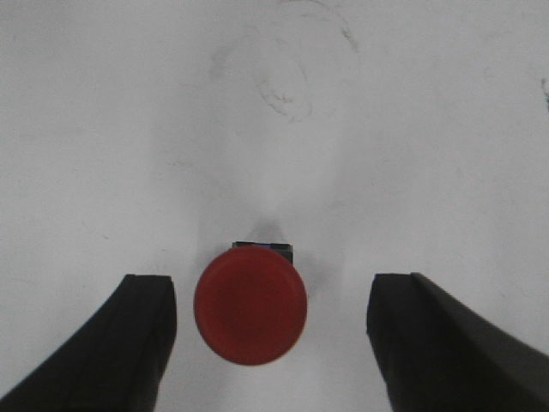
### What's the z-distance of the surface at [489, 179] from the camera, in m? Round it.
~0.22 m.

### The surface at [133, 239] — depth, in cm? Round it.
~22 cm.

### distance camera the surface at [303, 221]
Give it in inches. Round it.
~9 in.

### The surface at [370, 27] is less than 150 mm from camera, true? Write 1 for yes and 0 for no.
0

